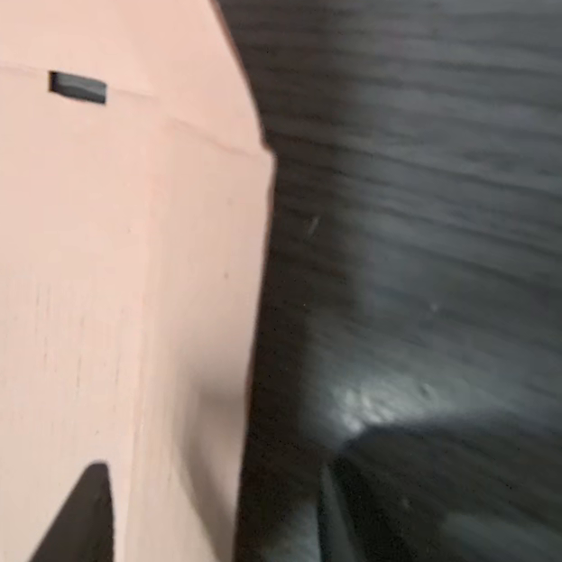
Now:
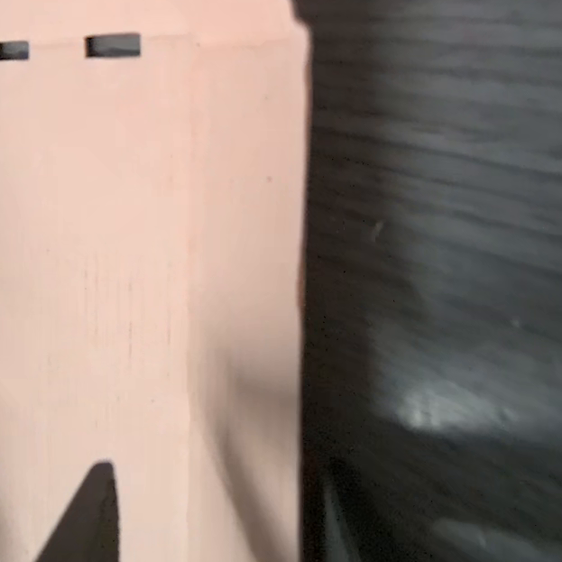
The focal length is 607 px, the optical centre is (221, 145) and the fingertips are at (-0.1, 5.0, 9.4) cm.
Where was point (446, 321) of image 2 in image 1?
[375, 307]
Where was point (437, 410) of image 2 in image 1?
[367, 388]
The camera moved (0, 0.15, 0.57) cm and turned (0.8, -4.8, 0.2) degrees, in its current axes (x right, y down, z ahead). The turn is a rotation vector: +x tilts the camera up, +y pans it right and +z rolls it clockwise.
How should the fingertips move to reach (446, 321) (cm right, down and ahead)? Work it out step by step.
In image 1: (375, 307)
Lens distortion: small
Without the rotation = (375, 307) rotated by (-0.8, 4.8, -0.2) degrees = (432, 320)
Parallax in x = 432 - 446 = -14 px
Pixels from centre = 432 - 221 = 211 px
Depth = (focal length · move right - pixels from centre · move ahead) / parallax = (607 · 0 - 211 · 0.57) / (-14) = (0 - 120.27) / (-14) = -120.27 / (-14) = 8.6 cm
Right of the camera ≈ 3.2 cm
Down from the camera ≈ 2.3 cm
From the fingertips = (right, down, depth) - fingertips = (3.2, 2.3, 8.6) - (-0.1, 5.0, 9.4) = (3.3, -2.7, -0.8) cm
Between the fingers? no
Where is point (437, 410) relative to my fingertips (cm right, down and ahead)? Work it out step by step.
In image 1: (367, 388)
Lens distortion: small
Without the rotation = (367, 388) rotated by (-0.8, 4.8, -0.2) degrees = (424, 403)
Parallax in x = 424 - 437 = -13 px
Pixels from centre = 424 - 221 = 203 px
Depth = (focal length · move right - pixels from centre · move ahead) / parallax = (607 · 0 - 203 · 0.57) / (-13) = (0 - 115.71) / (-13) = -115.71 / (-13) = 8.9 cm
Right of the camera ≈ 3.2 cm
Down from the camera ≈ 3.7 cm
From the fingertips = (right, down, depth) - fingertips = (3.2, 3.7, 8.9) - (-0.1, 5.0, 9.4) = (3.3, -1.3, -0.5) cm
Between the fingers? maybe
